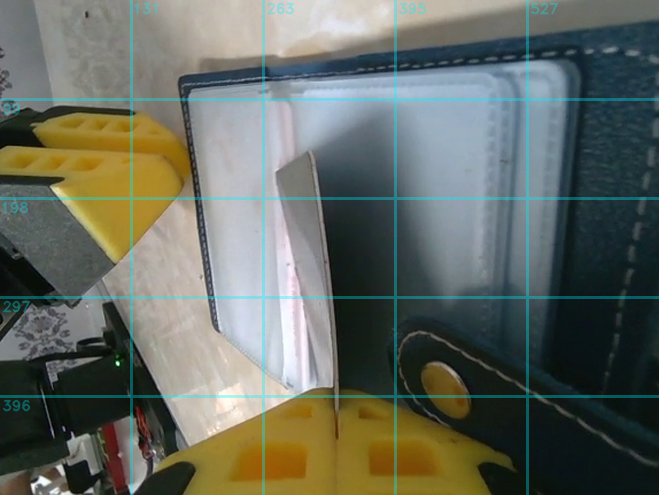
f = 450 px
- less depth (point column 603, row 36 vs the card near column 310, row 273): Point column 603, row 36.
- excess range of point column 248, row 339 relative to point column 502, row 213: 94 mm.
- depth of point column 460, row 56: 73 mm.
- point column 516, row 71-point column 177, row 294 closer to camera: Point column 516, row 71.
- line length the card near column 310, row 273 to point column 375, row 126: 36 mm.
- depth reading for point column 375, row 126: 91 mm.
